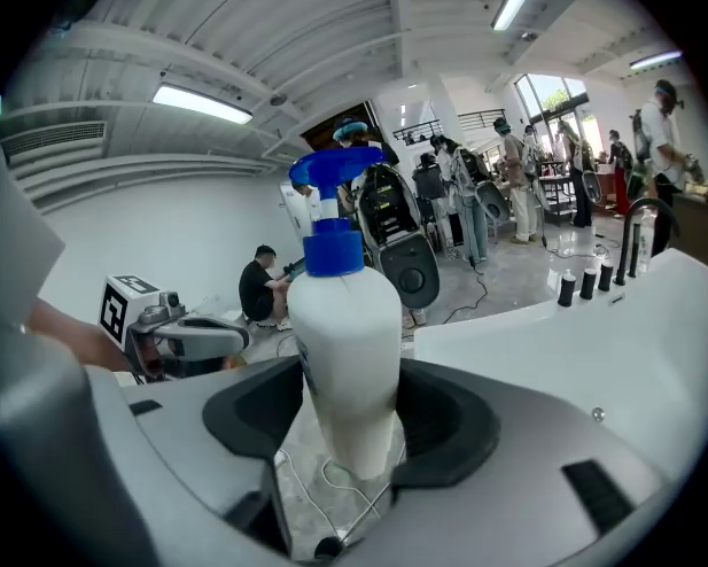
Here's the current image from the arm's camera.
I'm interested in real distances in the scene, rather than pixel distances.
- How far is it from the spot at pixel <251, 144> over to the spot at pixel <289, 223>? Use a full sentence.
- The distance from the spot at pixel <251, 144> to the spot at pixel <289, 223> is 2.06 metres.
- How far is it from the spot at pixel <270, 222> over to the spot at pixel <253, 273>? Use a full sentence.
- The distance from the spot at pixel <270, 222> to the spot at pixel <253, 273> is 2.10 metres.
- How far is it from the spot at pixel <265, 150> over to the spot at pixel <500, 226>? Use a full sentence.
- The distance from the spot at pixel <265, 150> to the spot at pixel <500, 226> is 4.63 metres.
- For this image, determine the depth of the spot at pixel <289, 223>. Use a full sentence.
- From where the picture was taken, the spot at pixel <289, 223> is about 4.12 metres away.
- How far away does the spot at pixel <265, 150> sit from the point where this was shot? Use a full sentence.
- The scene depth at the spot at pixel <265, 150> is 2.52 metres.
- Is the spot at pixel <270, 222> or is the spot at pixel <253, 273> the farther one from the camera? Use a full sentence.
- Out of the spot at pixel <270, 222> and the spot at pixel <253, 273>, the one further from the camera is the spot at pixel <270, 222>.
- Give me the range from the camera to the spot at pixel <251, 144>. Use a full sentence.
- The spot at pixel <251, 144> lies at roughly 2.31 metres from the camera.
